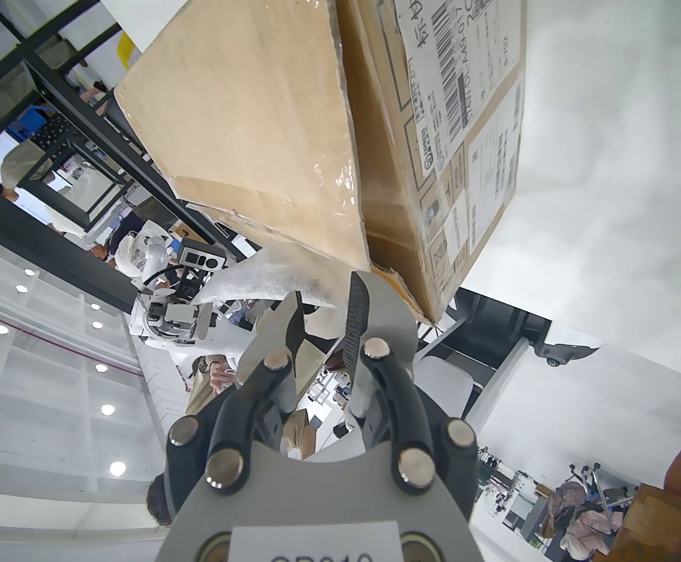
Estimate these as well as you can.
- viewer distance to pixel (x=550, y=308): 35.2 centimeters.
- camera distance difference pixel (x=569, y=137) vs pixel (x=212, y=534): 13.8 centimeters.
- depth offset pixel (x=493, y=220) relative to pixel (x=420, y=176): 11.3 centimeters.
- pixel (x=233, y=48)/pixel (x=214, y=171) closer to camera: Pixel (x=233, y=48).
- pixel (x=569, y=137)–pixel (x=212, y=534) distance: 29.8 centimeters.
